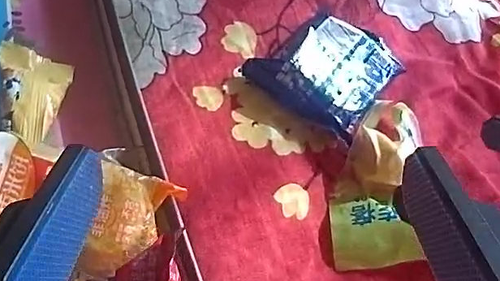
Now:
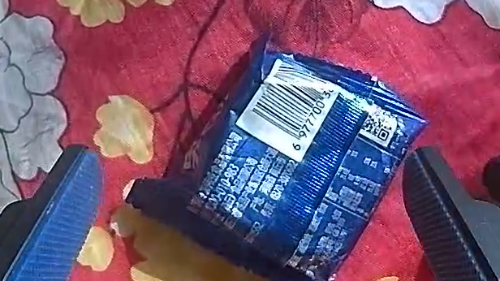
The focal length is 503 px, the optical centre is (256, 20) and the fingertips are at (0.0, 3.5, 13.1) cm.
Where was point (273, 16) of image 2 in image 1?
[328, 2]
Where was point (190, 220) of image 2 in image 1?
[276, 84]
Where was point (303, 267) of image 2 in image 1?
[336, 115]
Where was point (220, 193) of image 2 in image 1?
[293, 73]
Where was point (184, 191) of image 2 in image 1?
[275, 68]
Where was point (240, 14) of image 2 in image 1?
out of view
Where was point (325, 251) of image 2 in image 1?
[348, 109]
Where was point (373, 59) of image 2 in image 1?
[379, 36]
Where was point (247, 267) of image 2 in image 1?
[303, 115]
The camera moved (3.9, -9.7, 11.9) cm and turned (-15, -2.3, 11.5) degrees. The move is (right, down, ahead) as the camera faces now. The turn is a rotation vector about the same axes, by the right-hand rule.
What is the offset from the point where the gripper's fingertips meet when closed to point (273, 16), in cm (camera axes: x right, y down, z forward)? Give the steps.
In image 1: (328, 2)
Lens distortion: small
With the camera's turn undone = (328, 2) rotated by (15, 2.3, -11.5) degrees = (334, -151)
Shift in y = -151 - 16 = -167 px
Pixels from centre = -151 - 20 = -171 px
Depth = (focal length * move down - pixels from centre * move ahead) / shift = (503 * (-9.7) - (-171) * 11.9) / (-167) = (-4879.1 - (-2034.9)) / (-167) = -2844.2 / (-167) = 17.0 cm
Right of the camera = (x - centre x) * depth / focal length = (273 - 256) * 17.0 / 503 = 0.6 cm
Down from the camera = (y - centre y) * depth / focal length = (16 - 20) * 17.0 / 503 = -0.1 cm
From the fingertips = (right, down, depth) - fingertips = (0.6, -0.1, 17.0) - (0.0, 3.5, 13.1) = (0.6, -3.6, 3.9) cm
Between the fingers? no
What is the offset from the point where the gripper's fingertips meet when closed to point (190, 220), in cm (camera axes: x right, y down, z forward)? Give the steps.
In image 1: (276, 84)
Lens distortion: noticeable, but triangulation still works here
With the camera's turn undone = (276, 84) rotated by (15, 2.3, -11.5) degrees = (295, -55)
Shift in y = -55 - 220 = -275 px
Pixels from centre = -55 - 20 = -75 px
Depth = (focal length * move down - pixels from centre * move ahead) / shift = (503 * (-9.7) - (-75) * 11.9) / (-275) = (-4879.1 - (-892.5)) / (-275) = -3986.6 / (-275) = 14.5 cm
Right of the camera ~ -2.0 cm
Down from the camera ~ 6.1 cm
From the fingertips = (right, down, depth) - fingertips = (-2.0, 6.1, 14.5) - (0.0, 3.5, 13.1) = (-2.0, 2.6, 1.4) cm
Between the fingers? no
